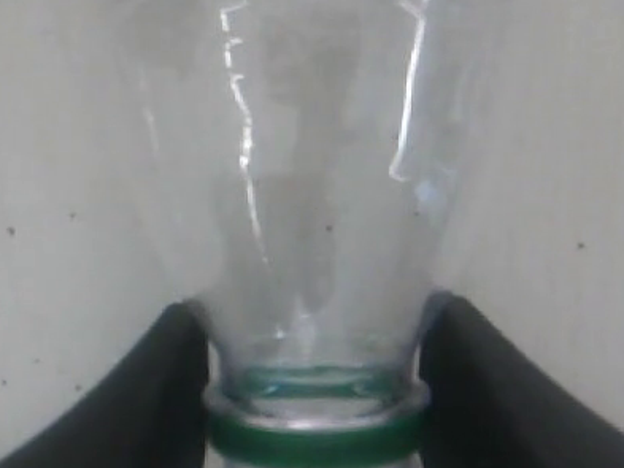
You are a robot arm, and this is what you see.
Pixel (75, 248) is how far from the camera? Around 14.7 cm.
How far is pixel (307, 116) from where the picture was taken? Around 13.5 cm.
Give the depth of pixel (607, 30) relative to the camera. Around 13.6 cm.
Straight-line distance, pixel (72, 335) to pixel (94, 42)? Around 5.5 cm.
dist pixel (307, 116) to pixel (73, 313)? Around 5.8 cm.
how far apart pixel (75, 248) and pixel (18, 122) Around 2.6 cm.
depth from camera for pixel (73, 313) Around 14.7 cm.
